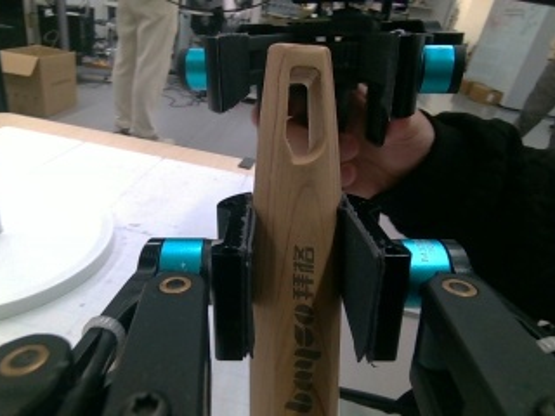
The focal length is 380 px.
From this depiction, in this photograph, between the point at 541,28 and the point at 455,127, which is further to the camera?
the point at 541,28

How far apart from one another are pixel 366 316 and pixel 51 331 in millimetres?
261

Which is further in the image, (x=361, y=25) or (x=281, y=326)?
(x=361, y=25)

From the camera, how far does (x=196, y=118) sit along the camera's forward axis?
2.940 meters

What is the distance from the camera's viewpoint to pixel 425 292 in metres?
0.071

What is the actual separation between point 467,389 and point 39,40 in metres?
3.763

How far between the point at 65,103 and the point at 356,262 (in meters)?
2.888

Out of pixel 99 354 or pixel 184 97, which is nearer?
pixel 99 354

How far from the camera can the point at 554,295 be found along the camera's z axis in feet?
0.936

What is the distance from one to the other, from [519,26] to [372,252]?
197.13 inches

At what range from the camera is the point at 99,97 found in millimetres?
2836

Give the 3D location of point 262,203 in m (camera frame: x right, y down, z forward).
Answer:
(-0.003, -0.001, 0.083)

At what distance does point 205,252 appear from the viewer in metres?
0.077

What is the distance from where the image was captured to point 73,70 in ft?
8.224

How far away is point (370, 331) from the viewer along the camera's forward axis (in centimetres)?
7.2

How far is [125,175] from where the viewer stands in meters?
0.476

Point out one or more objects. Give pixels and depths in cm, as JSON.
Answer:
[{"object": "handle", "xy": [293, 198], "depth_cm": 8.3}]

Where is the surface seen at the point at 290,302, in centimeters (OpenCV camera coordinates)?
(0.3, 2.1, 8.3)
